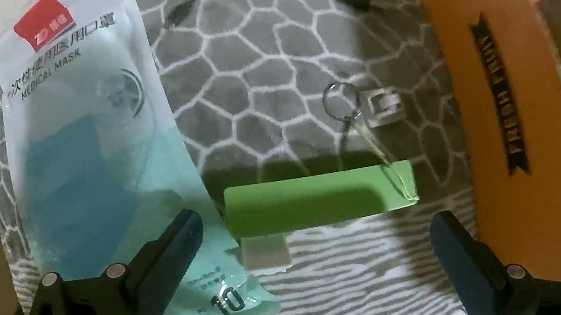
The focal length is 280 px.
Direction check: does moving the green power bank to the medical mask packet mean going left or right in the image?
Left

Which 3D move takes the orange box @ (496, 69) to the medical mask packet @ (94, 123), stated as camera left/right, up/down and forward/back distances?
Left: 22 cm, down: 3 cm and back: 1 cm

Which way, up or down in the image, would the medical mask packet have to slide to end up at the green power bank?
Down

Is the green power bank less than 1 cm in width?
No

